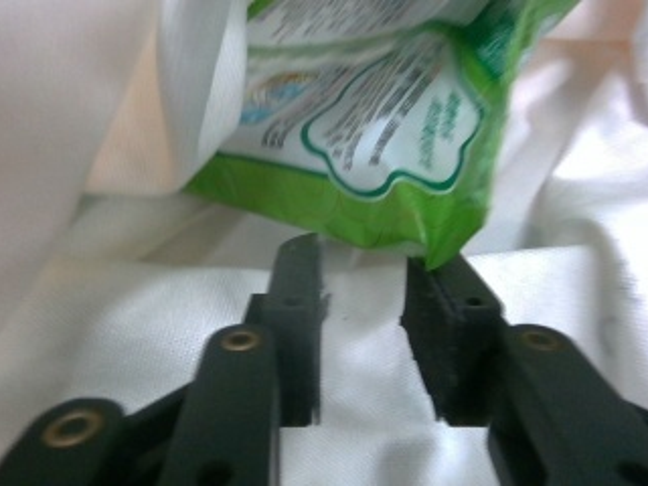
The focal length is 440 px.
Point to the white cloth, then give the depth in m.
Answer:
[33, 335], 0.114 m

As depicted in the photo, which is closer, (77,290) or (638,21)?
(77,290)

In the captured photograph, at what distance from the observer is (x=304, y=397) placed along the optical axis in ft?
0.247

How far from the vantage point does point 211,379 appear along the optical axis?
0.200ft

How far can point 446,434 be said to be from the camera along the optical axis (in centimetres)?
11.2

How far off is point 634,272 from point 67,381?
146 millimetres

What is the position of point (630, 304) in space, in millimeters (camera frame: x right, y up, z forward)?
(77, -16, 111)

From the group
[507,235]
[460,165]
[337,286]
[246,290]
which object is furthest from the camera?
[507,235]

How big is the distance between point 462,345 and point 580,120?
0.454ft

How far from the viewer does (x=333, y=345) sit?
0.397ft

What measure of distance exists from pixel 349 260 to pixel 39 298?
8.4 cm

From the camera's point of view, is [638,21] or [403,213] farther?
[638,21]

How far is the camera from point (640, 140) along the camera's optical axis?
15.1cm

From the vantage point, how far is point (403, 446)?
111 mm

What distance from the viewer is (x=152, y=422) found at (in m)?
0.060

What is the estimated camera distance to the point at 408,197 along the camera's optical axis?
0.079 metres

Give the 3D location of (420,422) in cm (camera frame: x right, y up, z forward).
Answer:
(2.5, -4.6, 11.4)

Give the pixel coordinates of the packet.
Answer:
(367,122)

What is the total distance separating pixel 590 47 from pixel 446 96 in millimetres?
147
